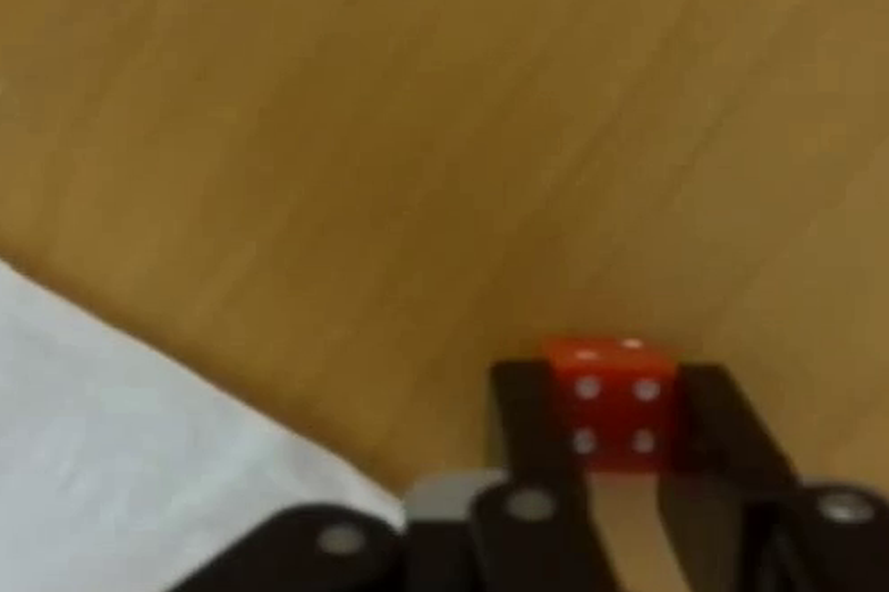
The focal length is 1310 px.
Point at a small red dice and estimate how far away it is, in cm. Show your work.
Position in the image: (619, 414)
Edge pixels: (610, 340), (615, 472)
Size in pixels = sqrt((615 - 610)**2 + (472 - 340)**2) = 132 px
True size ~ 1.7 cm
Depth = focal length * true size / size in pixels = 1310 * 1.7 / 132 = 16.9 cm
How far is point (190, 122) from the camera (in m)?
0.172
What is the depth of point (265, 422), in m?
0.173
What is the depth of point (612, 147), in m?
0.173
